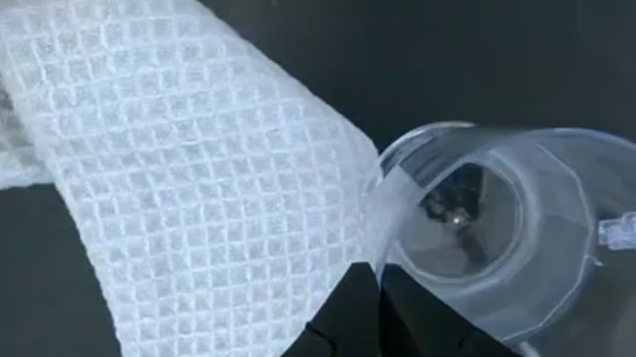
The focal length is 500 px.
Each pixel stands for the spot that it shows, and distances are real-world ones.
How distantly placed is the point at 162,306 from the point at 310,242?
0.170ft

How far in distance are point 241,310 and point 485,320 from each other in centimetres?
8.4

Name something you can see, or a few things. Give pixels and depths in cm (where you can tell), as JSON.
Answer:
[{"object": "white waffle-weave cloth", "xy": [188, 185], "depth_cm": 15.6}, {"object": "clear cup", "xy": [555, 279]}]

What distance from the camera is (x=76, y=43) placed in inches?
5.59

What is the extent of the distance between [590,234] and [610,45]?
2.78 inches

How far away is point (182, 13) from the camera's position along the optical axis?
14.6 cm

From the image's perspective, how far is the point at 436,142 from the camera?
17.8cm

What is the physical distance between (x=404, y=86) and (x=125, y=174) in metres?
0.10

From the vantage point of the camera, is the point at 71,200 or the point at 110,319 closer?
the point at 71,200

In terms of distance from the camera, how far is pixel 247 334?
16.2cm

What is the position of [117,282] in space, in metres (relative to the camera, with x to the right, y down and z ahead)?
(-0.063, 0.033, 0.157)

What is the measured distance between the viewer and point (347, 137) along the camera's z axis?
157 mm

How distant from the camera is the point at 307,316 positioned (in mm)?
162

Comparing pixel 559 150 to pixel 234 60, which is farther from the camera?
pixel 559 150

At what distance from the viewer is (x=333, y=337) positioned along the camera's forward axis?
70 millimetres

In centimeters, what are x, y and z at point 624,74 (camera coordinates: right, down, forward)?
(11.4, -3.9, 18.4)

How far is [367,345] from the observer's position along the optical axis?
0.07 metres
